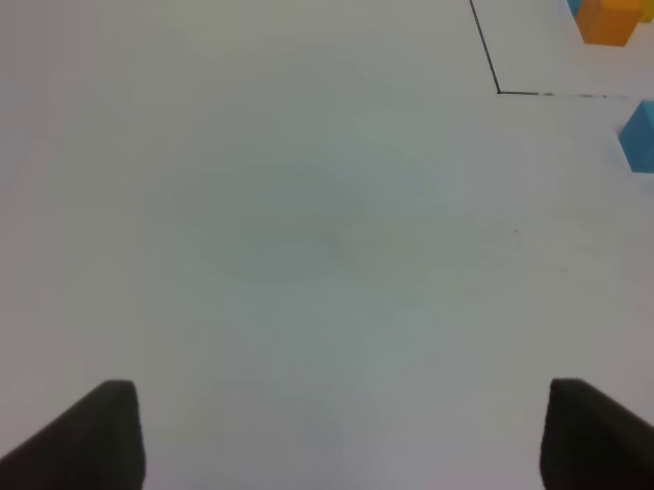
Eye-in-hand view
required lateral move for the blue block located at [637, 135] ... right
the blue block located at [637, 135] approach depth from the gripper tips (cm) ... 37
